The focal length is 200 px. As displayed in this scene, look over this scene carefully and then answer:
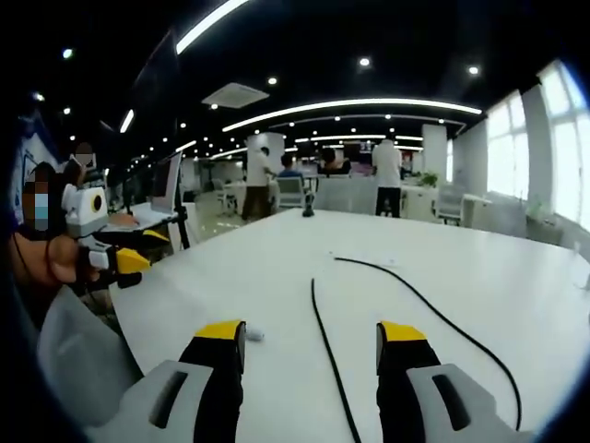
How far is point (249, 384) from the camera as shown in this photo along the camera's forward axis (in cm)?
20.5

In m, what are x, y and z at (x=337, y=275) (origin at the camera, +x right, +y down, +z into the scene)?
(0.089, 0.119, 0.507)

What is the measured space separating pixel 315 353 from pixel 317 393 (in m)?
0.08

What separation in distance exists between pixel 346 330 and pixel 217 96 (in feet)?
11.69

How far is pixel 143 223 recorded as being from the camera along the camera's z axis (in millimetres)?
533

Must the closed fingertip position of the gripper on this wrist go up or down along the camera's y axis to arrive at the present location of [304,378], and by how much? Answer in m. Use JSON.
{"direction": "down", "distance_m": 0.148}

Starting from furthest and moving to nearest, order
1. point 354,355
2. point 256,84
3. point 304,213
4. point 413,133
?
point 413,133
point 256,84
point 304,213
point 354,355

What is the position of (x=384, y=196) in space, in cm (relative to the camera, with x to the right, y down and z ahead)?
(113.6, -49.2, 257.8)

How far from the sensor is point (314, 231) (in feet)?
2.87

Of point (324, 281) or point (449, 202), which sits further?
point (449, 202)

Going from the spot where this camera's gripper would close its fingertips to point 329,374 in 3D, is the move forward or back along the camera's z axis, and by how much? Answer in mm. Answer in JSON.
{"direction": "forward", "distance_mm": 101}

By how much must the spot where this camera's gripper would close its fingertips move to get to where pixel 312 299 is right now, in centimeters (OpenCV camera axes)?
(1.2, 8.8, 28.5)

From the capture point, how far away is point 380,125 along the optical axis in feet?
17.54

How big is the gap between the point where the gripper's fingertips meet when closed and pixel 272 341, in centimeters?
21.9

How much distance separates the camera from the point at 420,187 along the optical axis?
10.206 feet

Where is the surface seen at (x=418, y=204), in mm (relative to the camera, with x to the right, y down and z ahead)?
(1980, -462, 2987)

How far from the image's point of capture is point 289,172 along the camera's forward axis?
3172 mm

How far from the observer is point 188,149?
5164 millimetres

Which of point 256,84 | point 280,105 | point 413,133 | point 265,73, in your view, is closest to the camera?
point 265,73

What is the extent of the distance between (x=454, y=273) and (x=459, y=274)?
0.054 ft

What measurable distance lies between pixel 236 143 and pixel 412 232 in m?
6.20

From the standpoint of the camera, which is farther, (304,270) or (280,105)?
(280,105)

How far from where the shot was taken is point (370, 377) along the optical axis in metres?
0.21

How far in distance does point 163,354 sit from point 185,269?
0.34 meters

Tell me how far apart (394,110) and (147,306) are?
19.638 ft

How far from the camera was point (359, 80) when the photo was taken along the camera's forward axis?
108.15 inches
